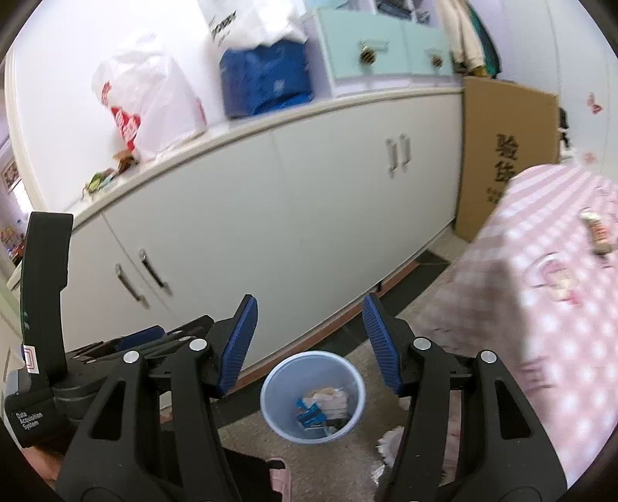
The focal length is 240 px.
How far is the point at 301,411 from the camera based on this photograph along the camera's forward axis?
24.13 inches

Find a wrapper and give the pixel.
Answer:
(596, 233)

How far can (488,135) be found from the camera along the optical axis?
734 millimetres

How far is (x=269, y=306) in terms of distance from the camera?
2.192 feet

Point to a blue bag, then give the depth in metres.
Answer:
[267, 80], 0.527 metres

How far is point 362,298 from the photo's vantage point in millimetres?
928

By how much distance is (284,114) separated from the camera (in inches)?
17.84

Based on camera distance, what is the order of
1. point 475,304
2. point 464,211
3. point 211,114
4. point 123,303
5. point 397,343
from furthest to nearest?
1. point 464,211
2. point 211,114
3. point 123,303
4. point 475,304
5. point 397,343

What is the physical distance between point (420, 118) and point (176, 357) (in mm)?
866

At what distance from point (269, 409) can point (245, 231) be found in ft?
1.464

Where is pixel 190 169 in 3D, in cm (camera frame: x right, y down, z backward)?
(-22.5, -13.0, -39.7)

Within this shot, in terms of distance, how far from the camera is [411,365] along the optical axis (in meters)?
0.067

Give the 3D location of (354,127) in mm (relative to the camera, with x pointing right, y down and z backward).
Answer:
(114, -284, -557)

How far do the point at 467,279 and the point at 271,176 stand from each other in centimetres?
42.5

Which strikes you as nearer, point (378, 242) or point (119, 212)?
point (119, 212)

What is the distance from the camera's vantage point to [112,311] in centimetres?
40.1

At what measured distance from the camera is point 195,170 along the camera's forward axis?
15.91 inches

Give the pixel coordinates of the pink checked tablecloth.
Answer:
(548, 309)

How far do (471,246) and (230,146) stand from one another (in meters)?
0.430
